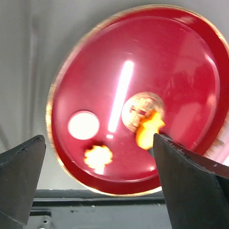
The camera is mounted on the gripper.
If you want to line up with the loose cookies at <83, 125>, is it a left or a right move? Left
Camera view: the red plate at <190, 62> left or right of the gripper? Right
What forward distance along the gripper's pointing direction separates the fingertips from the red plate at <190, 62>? Roughly 0.167 metres
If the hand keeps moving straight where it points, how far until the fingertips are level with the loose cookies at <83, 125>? Roughly 0.086 metres
